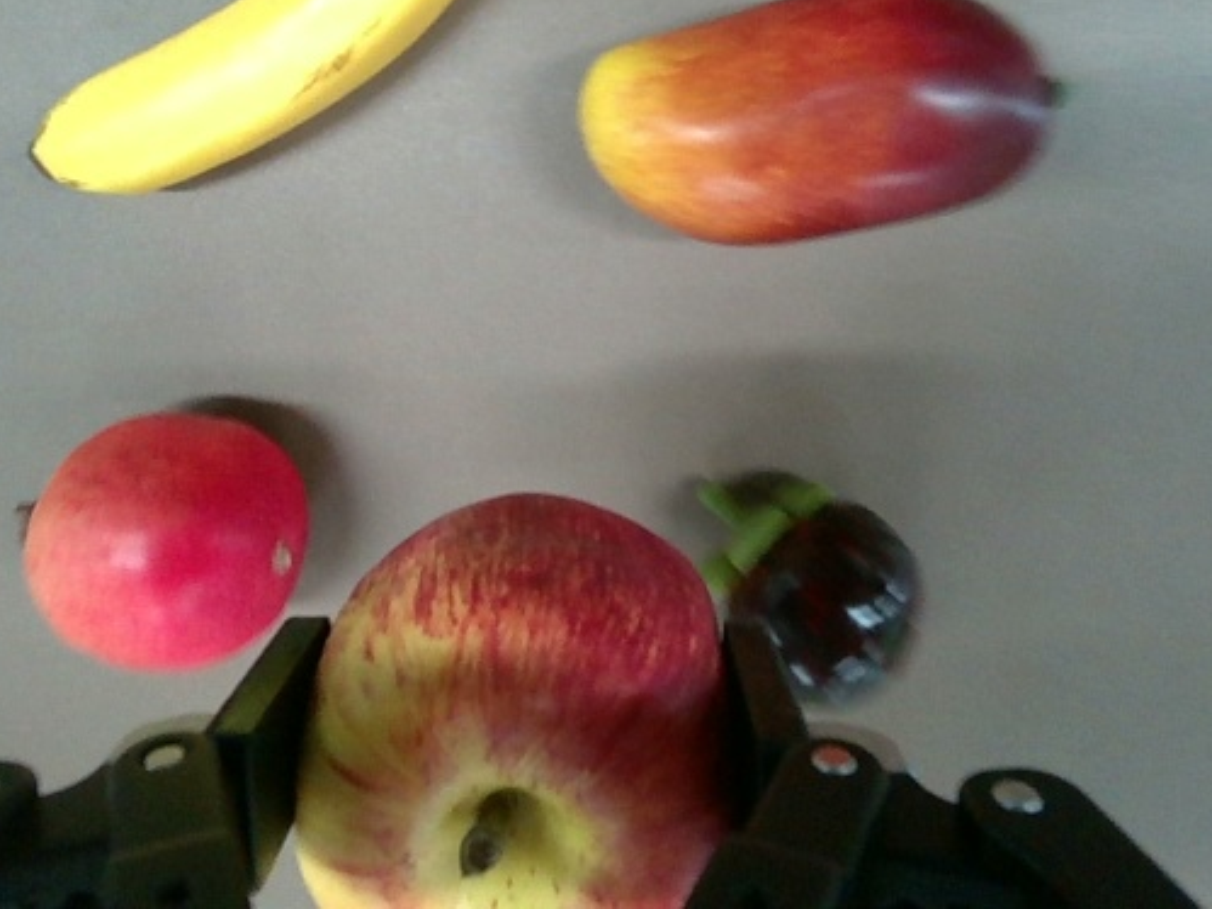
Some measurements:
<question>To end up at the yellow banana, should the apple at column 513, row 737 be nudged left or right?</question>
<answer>Left.</answer>
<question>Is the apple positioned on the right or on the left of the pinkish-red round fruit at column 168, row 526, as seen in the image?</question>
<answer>Right.</answer>
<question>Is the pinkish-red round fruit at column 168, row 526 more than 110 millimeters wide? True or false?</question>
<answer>False.</answer>
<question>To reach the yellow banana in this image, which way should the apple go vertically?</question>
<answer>Up.</answer>
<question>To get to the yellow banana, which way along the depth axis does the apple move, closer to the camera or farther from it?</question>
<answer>Farther.</answer>
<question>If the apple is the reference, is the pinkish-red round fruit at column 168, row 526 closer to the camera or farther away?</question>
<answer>Farther.</answer>
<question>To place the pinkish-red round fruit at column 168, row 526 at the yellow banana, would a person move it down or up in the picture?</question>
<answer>Up.</answer>
